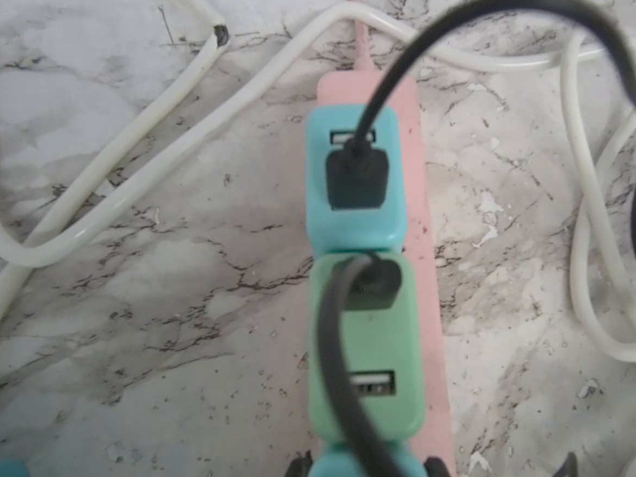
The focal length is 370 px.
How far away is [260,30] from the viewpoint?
0.204 meters

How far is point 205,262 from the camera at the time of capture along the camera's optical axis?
16.1cm

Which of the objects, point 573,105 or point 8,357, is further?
point 573,105

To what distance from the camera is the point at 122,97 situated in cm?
18.5

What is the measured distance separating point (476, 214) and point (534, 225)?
32 mm

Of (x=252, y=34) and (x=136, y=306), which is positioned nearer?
(x=136, y=306)

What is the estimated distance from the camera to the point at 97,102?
184mm

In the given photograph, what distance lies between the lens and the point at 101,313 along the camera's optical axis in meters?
0.152

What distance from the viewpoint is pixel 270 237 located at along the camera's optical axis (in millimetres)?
166

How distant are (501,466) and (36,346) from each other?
18.7 centimetres

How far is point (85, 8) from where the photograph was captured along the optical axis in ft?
0.662

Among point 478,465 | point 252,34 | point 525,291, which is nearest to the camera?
point 478,465

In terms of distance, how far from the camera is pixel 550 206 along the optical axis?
0.180 m

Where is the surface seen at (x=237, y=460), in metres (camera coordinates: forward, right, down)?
(0.136, -0.029, 0.078)

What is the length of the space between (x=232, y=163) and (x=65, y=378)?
0.103m

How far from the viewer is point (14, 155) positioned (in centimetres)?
17.3

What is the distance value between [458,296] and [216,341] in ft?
0.349

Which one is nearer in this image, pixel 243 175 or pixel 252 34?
pixel 243 175

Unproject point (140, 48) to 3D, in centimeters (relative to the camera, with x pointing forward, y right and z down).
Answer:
(19.5, -8.4, -8.5)

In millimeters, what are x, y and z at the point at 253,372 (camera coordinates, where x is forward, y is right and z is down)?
(147, -25, 51)

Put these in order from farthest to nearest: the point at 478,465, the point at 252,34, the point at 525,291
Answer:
the point at 252,34 → the point at 525,291 → the point at 478,465

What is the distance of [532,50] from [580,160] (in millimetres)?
78

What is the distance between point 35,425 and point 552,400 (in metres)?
0.204
